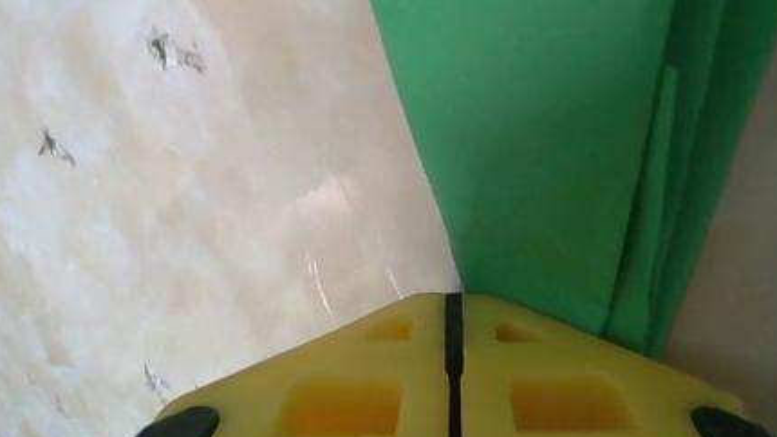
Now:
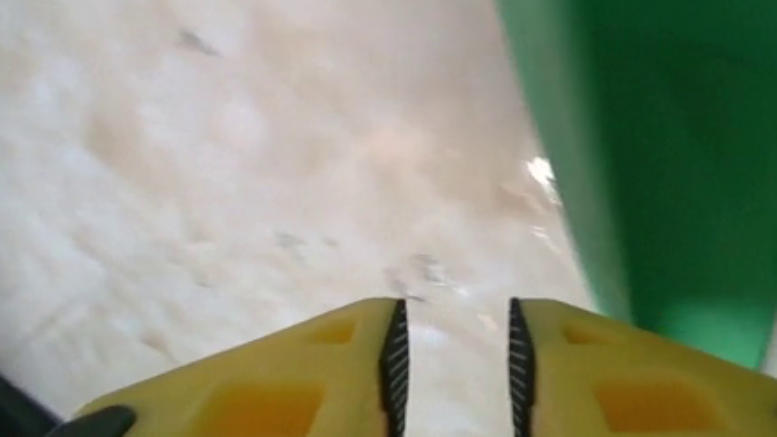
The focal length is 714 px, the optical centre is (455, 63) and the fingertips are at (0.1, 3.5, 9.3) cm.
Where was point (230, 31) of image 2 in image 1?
[88, 138]
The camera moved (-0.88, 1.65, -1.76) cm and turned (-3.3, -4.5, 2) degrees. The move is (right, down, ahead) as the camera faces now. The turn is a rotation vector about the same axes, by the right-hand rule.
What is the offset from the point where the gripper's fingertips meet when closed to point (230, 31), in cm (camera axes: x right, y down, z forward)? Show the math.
In image 1: (88, 138)
Lens distortion: small
Corrected for the turn = (88, 138) rotated by (3.3, 4.5, -2) degrees = (160, 106)
Parallax in y = 106 - 31 = 75 px
Pixels from centre = 106 - 63 = 43 px
Depth = (focal length * move down - pixels from centre * move ahead) / parallax = (714 * 1.65 - 43 * (-1.76)) / 75 = (1178.1 - (-75.68)) / 75 = 1253.78 / 75 = 16.7 cm
Right of the camera = (x - centre x) * depth / focal length = (230 - 455) * 16.7 / 714 = -5.3 cm
Down from the camera = (y - centre y) * depth / focal length = (31 - 63) * 16.7 / 714 = -0.7 cm
From the fingertips = (right, down, depth) - fingertips = (-5.3, -0.7, 16.7) - (0.1, 3.5, 9.3) = (-5.4, -4.2, 7.4) cm
Is that point where the fingertips would close? no
